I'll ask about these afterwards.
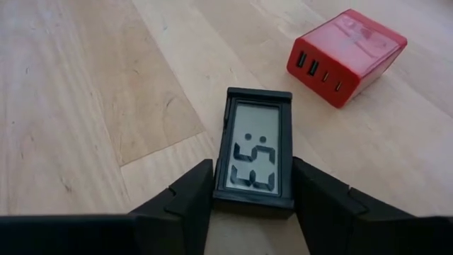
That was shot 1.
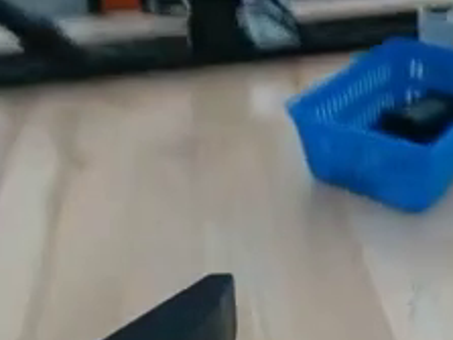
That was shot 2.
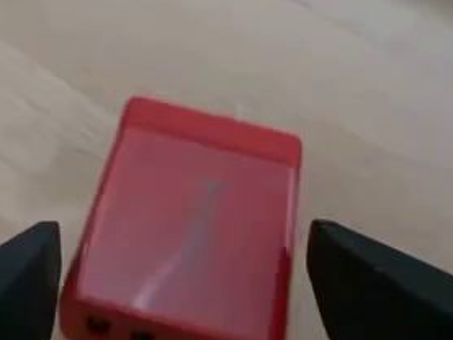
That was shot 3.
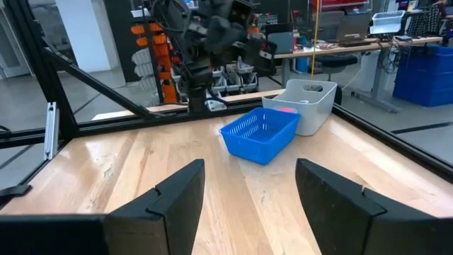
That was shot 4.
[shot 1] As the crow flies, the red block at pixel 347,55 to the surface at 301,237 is 10.0 cm.
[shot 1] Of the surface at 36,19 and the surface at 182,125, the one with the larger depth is the surface at 36,19.
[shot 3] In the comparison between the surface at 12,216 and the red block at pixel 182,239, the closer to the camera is the red block at pixel 182,239.
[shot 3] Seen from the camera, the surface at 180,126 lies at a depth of 12.7 cm.
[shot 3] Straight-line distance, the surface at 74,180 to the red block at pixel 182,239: 4.8 cm.
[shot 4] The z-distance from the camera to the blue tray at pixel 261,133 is 54.7 cm.
